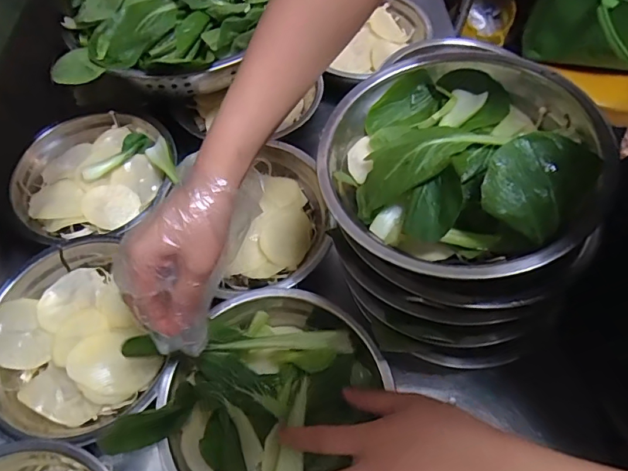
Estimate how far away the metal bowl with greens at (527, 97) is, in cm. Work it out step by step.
Endpoints: (317, 161), (618, 161)
Real size ≈ 22.6 cm
Size in pixels = 618 - 317 = 301 px
Focal length ≈ 460 px
Depth = focal length · real size / size in pixels = 460 · 22.6 / 301 = 34.5 cm
